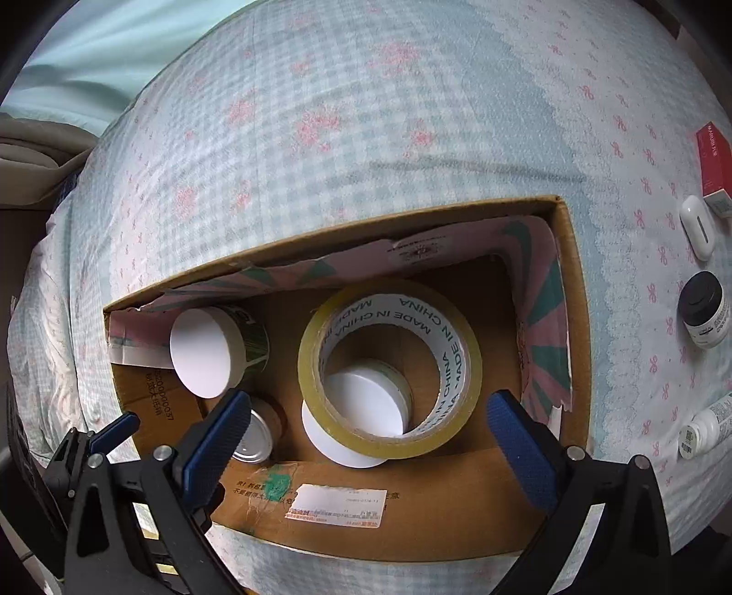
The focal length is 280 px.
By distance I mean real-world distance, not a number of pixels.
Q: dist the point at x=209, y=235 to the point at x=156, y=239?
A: 111 mm.
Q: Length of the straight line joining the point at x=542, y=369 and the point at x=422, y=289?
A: 79 mm.
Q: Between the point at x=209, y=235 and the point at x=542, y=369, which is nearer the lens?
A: The point at x=542, y=369.
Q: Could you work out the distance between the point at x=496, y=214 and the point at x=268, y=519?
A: 219 mm.
